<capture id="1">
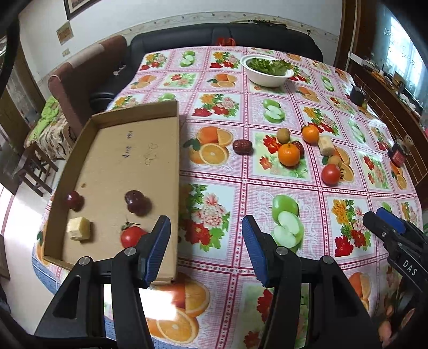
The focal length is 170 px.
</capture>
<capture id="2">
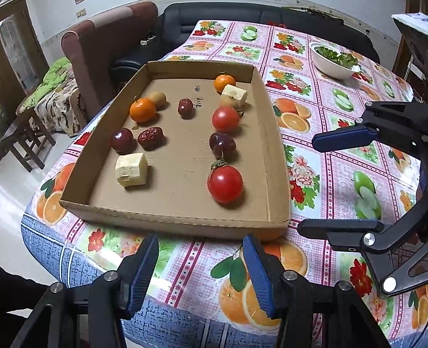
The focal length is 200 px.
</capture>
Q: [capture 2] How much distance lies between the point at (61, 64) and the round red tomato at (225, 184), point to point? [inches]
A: ~102.3 in
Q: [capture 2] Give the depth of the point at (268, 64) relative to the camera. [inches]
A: ~15.5 in
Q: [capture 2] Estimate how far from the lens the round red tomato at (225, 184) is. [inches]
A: ~6.5 in
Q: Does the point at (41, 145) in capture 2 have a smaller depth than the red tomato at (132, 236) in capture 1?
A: No
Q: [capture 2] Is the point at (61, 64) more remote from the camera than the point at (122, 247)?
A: Yes
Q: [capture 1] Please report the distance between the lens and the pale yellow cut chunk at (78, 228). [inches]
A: ~6.2 in
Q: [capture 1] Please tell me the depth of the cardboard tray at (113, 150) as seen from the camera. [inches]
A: ~10.5 in
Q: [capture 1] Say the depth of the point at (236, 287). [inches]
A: ~5.9 in
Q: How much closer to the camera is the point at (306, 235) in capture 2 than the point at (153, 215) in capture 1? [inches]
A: 3.5 in
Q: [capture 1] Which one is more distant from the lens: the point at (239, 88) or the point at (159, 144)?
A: The point at (239, 88)
